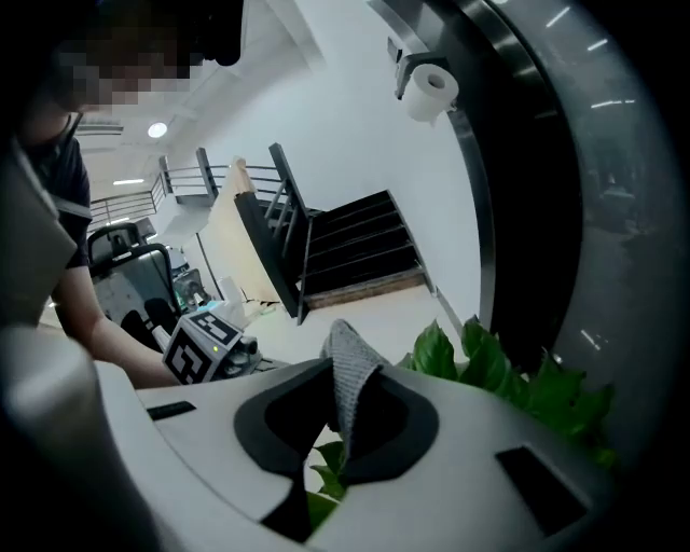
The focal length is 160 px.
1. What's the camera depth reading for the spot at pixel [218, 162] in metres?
2.39 m
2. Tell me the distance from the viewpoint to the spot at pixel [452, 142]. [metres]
0.32 m
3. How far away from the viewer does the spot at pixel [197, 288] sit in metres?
1.99 m
